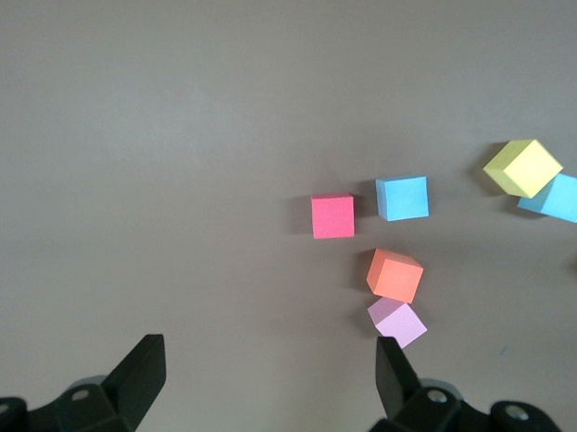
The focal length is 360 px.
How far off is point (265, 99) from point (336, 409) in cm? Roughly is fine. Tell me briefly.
I get 56 centimetres.
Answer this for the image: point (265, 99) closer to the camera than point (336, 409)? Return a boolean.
True
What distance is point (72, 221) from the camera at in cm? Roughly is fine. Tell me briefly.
Its depth is about 60 centimetres.
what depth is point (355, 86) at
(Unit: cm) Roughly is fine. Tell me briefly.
56 centimetres.
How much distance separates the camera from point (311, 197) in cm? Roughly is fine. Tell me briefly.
The camera is 58 centimetres from point (311, 197).
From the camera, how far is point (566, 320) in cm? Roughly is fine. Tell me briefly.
I'd estimate 62 centimetres.
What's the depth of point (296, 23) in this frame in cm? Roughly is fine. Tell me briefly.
Maybe 54 centimetres.
